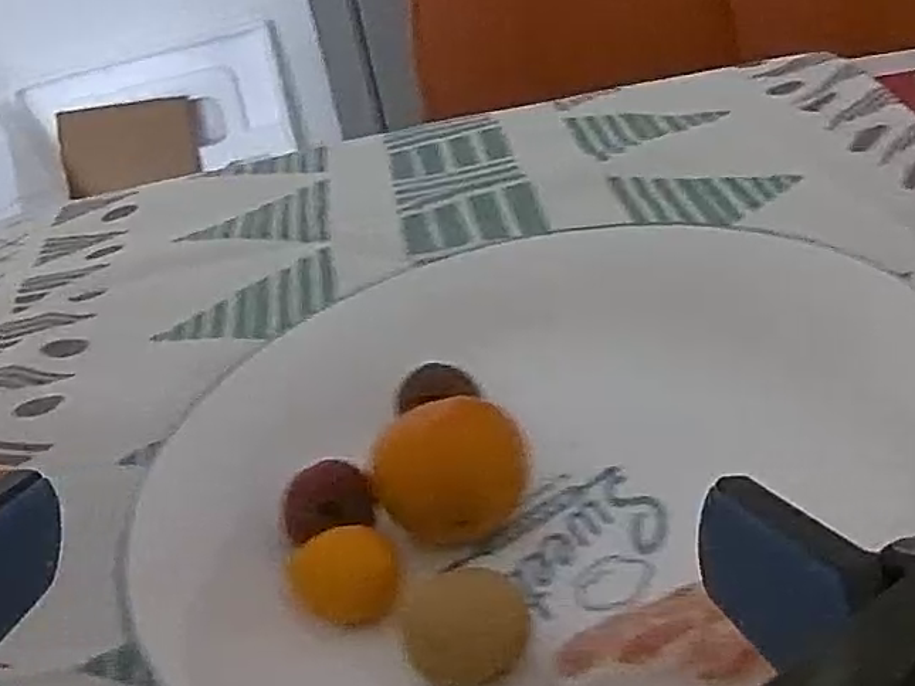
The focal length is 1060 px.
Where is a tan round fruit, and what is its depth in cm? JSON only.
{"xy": [466, 628], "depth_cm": 21.1}
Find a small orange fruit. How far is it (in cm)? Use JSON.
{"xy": [345, 574], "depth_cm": 23.6}
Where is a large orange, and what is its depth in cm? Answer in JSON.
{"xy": [451, 468], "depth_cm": 24.9}
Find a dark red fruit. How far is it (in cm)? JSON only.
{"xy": [331, 496], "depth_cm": 25.9}
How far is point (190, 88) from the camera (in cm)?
177.8
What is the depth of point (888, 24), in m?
0.720
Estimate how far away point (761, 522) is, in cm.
11.1
